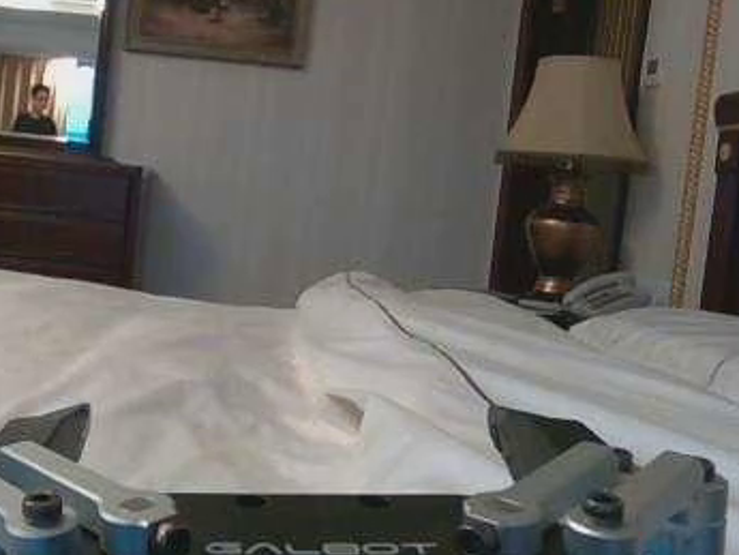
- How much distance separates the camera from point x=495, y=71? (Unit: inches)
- 150.8 in.
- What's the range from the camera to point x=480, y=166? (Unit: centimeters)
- 386.2 cm.
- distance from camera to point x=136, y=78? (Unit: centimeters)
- 354.2 cm.
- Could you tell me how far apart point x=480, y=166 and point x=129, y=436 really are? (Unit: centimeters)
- 327.3 cm.
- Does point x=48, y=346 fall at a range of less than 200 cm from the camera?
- Yes.
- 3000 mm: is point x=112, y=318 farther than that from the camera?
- No.
